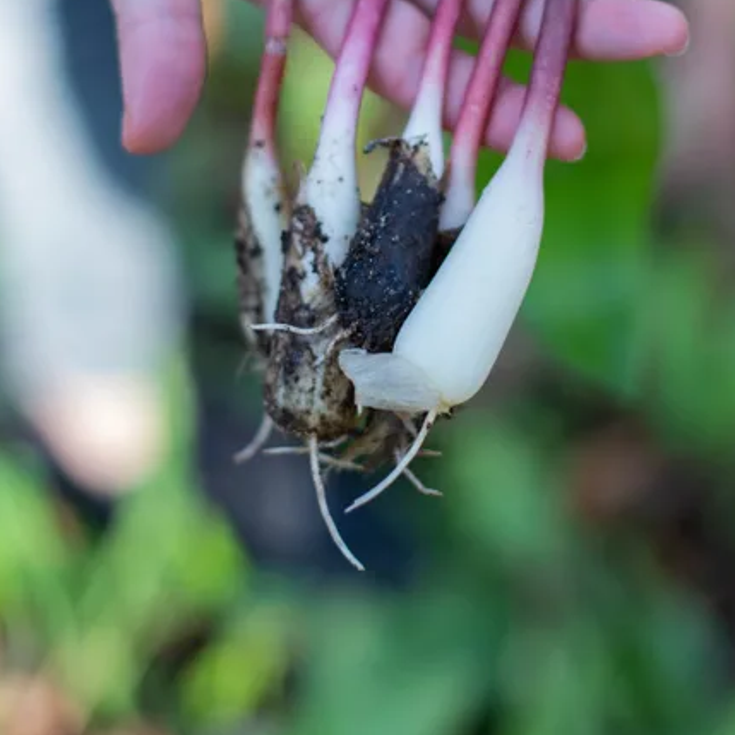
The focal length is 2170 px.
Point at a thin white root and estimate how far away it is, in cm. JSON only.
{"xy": [326, 506], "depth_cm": 47.5}
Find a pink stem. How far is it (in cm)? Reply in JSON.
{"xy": [504, 31], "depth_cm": 48.9}
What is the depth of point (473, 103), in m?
0.483
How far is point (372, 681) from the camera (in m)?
0.685
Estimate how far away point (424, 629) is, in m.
0.710
